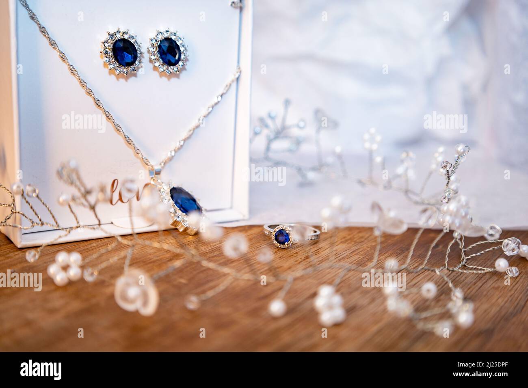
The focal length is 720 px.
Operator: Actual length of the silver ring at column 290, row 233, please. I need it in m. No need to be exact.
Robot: Estimated 0.02 m.
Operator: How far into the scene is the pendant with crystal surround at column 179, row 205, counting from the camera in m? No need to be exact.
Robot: It's 0.25 m away.
